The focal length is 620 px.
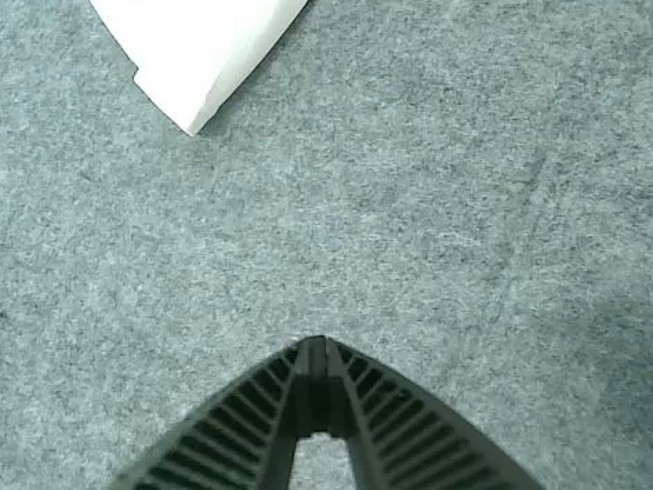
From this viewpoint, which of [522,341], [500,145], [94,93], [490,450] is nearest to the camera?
[490,450]

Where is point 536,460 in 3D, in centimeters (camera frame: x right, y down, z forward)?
(7.6, 7.8, 22.1)

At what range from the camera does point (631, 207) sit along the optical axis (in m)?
0.23

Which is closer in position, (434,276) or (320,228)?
(434,276)

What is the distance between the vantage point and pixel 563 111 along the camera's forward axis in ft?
0.83

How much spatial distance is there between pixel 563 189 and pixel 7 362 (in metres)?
0.27

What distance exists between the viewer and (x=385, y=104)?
0.28m

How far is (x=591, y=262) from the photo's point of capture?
0.23 metres

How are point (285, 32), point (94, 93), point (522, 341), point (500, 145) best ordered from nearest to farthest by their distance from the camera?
point (522, 341)
point (500, 145)
point (285, 32)
point (94, 93)

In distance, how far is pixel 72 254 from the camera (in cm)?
32.1

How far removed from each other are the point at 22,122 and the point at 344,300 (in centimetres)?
22.0

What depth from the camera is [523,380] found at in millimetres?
230

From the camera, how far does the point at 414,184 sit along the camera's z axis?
268 mm

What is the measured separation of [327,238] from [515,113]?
96mm

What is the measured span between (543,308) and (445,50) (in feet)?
0.41

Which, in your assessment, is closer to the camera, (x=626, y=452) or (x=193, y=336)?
(x=626, y=452)

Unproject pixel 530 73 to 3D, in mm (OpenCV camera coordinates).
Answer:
(87, -73, 263)

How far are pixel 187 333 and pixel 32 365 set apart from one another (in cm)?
8.4

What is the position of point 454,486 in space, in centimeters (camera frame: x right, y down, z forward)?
(1.8, 3.4, 8.7)

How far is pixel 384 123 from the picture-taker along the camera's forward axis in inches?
11.07

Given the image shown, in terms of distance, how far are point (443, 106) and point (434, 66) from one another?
21mm

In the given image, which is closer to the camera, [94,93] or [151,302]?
[151,302]

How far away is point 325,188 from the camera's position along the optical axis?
0.28m
